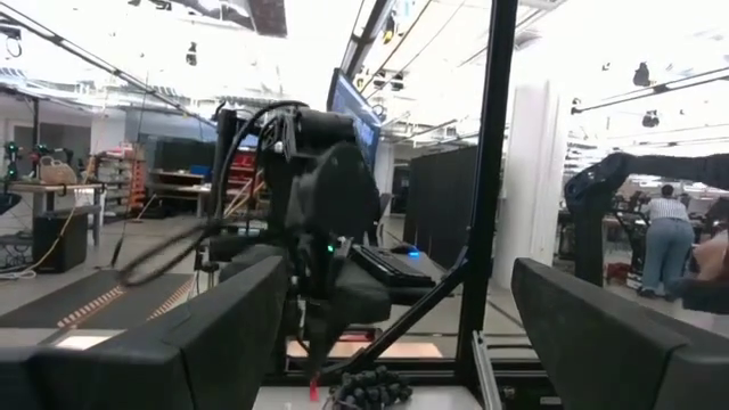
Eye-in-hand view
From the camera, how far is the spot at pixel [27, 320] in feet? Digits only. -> 8.0
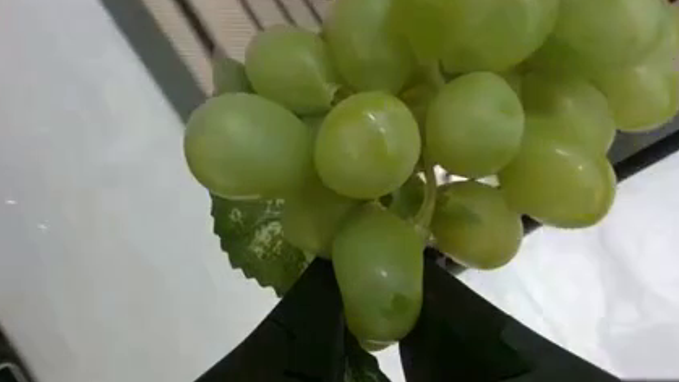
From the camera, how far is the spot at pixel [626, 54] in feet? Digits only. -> 0.3
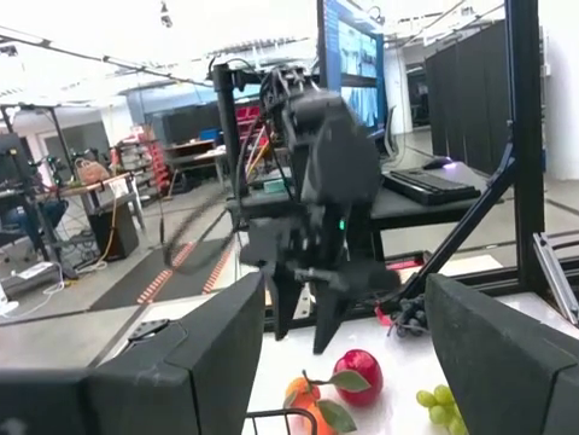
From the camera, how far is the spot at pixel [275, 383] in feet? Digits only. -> 1.8
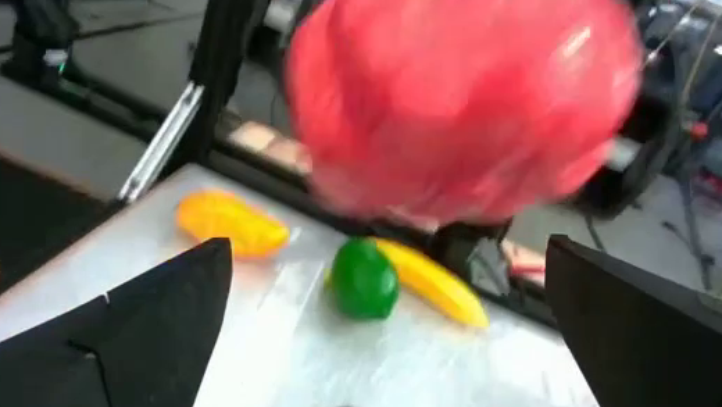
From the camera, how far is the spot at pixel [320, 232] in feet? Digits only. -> 1.9
